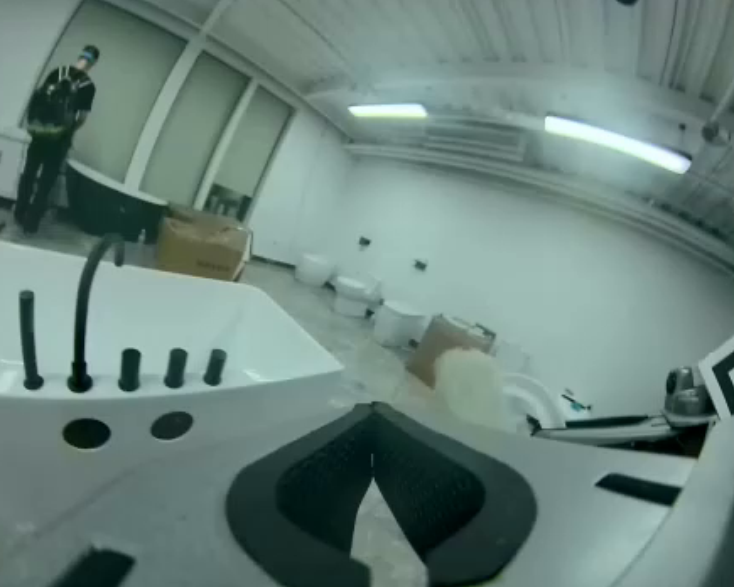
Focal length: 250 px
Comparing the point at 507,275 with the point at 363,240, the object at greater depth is the point at 363,240.
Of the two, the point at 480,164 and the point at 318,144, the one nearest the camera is the point at 480,164.
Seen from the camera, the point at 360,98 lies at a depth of 2.96 m.
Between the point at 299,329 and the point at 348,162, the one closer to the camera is the point at 299,329.
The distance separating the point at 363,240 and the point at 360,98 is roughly 2.21 m.
